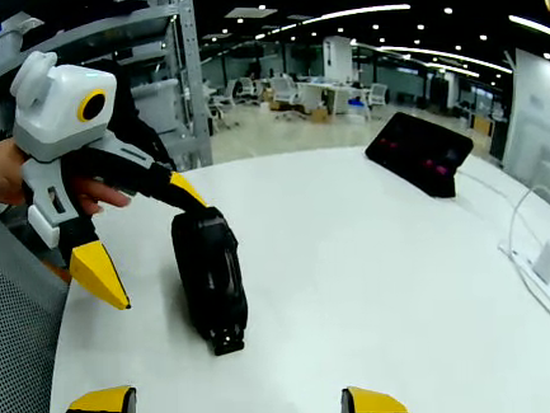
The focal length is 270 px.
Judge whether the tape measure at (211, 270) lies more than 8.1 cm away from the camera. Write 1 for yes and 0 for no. 1
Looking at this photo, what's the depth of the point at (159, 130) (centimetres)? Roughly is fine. I'd say 109 cm.
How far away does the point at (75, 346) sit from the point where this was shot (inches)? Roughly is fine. I'd say 7 in.
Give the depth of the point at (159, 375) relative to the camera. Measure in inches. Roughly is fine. Around 6 in.
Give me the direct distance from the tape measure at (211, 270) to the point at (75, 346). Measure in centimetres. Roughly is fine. roughly 15 cm
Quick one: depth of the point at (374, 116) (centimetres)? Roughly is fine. It's about 435 cm away.
